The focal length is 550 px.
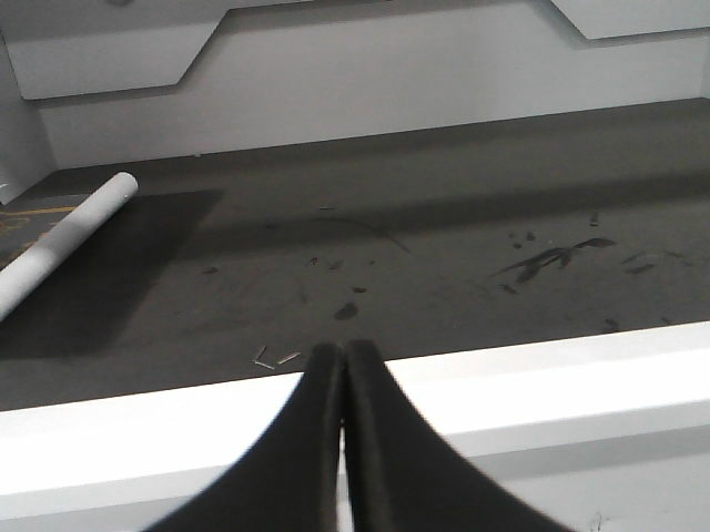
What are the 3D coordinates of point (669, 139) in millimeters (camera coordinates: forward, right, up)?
(808, 482, 153)

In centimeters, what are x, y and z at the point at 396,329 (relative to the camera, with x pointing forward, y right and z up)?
(41.4, 4.1, -6.7)

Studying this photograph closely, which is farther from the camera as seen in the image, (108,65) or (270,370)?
(108,65)

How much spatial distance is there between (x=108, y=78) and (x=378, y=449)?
0.991 meters

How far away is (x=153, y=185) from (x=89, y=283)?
0.330 m

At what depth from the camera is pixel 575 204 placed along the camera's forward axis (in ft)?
2.012

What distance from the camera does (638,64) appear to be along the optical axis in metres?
1.001

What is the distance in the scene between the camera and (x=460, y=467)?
0.232ft

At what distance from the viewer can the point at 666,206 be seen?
582 mm

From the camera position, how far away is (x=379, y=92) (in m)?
0.987

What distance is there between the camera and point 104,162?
1.003 m

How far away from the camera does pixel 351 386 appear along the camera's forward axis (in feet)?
0.310

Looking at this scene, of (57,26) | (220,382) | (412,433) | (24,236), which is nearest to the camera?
(412,433)

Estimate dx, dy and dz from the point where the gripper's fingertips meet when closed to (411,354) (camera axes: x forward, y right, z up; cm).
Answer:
(26.5, 4.8, -5.0)

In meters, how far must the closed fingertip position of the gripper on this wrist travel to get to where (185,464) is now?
0.213

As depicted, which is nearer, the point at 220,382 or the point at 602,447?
the point at 602,447

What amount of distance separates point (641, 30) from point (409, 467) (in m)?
1.110

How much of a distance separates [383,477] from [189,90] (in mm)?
980

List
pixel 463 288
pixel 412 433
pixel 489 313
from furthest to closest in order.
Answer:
pixel 463 288 → pixel 489 313 → pixel 412 433

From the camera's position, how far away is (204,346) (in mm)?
419

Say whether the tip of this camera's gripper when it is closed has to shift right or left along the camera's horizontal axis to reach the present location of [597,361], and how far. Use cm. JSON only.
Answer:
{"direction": "right", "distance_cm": 15.2}

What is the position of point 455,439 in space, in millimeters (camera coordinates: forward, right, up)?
(299, 61, -108)

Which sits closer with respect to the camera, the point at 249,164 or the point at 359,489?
the point at 359,489

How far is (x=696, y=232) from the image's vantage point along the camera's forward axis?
519 millimetres

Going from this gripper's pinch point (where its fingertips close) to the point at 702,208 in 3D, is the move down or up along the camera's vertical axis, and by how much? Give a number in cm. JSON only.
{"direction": "up", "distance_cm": 6.5}

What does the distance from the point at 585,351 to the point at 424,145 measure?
61.7cm

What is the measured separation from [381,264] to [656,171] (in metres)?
0.409
